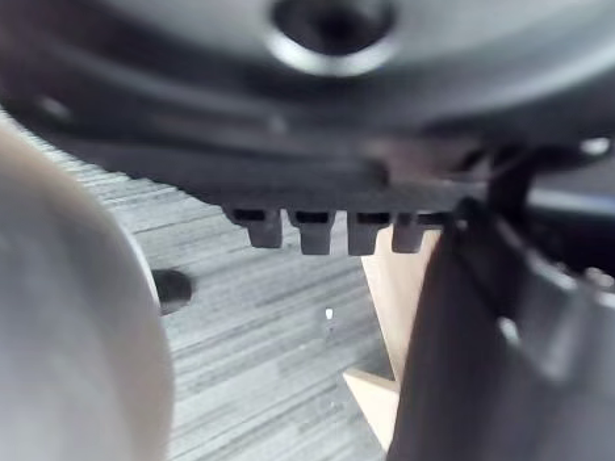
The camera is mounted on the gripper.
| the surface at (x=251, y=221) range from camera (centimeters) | 12.1 |
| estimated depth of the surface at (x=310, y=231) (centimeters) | 13.1 |
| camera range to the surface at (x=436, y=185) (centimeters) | 6.0 |
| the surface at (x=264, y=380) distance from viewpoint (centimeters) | 64.3 |
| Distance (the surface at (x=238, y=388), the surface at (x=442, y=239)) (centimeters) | 63.0 |
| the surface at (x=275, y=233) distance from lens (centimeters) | 13.6 |
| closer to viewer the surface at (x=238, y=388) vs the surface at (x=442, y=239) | surface at (x=442, y=239) |
